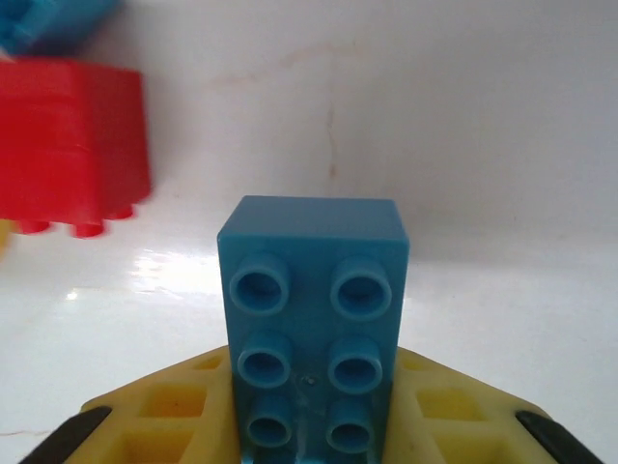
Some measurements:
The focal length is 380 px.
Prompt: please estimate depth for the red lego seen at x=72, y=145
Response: Close to 8.9 cm.

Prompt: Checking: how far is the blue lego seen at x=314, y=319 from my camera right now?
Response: The depth is 6.7 cm.

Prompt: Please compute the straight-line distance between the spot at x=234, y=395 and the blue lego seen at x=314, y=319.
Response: Straight line: 2.0 cm.

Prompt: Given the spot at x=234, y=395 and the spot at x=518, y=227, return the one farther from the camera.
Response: The spot at x=518, y=227 is more distant.

